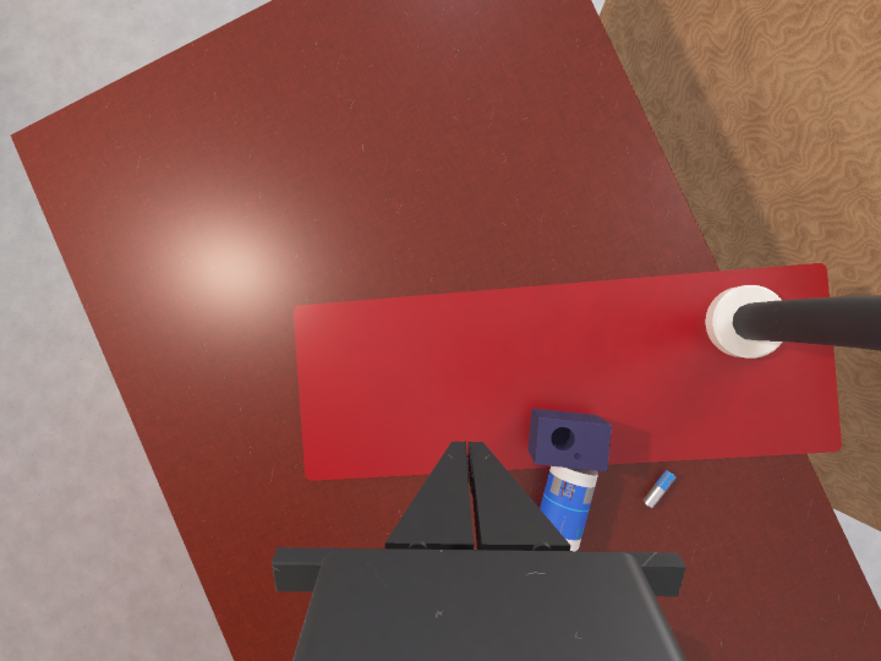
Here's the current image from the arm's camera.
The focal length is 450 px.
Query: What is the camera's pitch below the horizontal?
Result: About 86°.
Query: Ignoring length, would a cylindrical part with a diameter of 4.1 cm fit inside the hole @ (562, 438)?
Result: No.
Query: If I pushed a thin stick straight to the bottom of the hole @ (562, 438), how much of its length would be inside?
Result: About 2.8 cm.
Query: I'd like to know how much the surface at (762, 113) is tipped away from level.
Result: About 90°.
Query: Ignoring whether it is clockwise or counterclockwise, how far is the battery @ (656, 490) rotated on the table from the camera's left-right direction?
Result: About 53°.
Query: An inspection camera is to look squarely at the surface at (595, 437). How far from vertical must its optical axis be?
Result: About 0°.
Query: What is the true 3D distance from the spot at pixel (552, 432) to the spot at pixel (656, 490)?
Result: About 17.0 cm.
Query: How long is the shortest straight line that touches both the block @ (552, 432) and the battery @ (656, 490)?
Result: About 8.1 cm.
